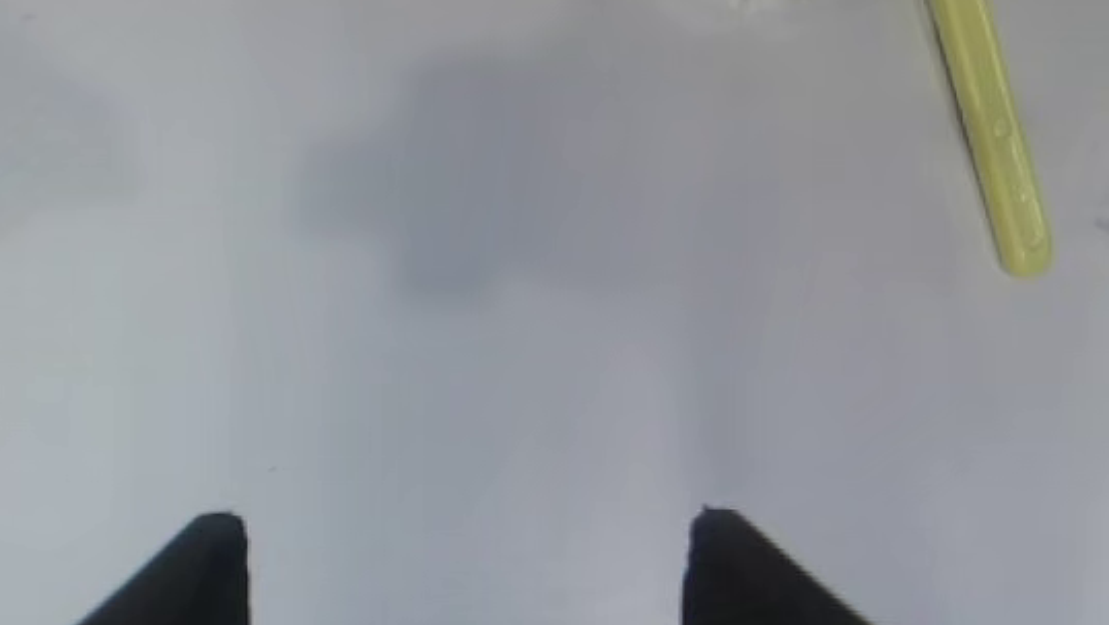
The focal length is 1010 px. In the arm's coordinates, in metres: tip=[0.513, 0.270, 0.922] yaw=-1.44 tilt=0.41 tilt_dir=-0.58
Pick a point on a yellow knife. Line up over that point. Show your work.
Yellow knife: pixel (984, 104)
Spot straight below the gripper: (311, 410)
Offset right in the image ≈ 0.189 m
Offset up in the image ≈ 0.083 m
Image right, in the arm's axes = (cos(yaw), sin(yaw)) = (cos(-1.44), sin(-1.44)) = (0.130, -0.991)
Image up, in the arm's axes = (-sin(yaw), cos(yaw)) = (0.991, 0.130)
Move = offset right × image right + offset up × image up = 0.189 × (0.130, -0.991) + 0.083 × (0.991, 0.130) = (0.107, -0.177) m
New position = tip + move = (0.513, 0.270) + (0.107, -0.177) = (0.620, 0.093) m
Length of the move = √(0.107² + (-0.177)²) = 0.207 m
Already lined up (within 0.02 m)? 0.207 ≥ 0.02, so no
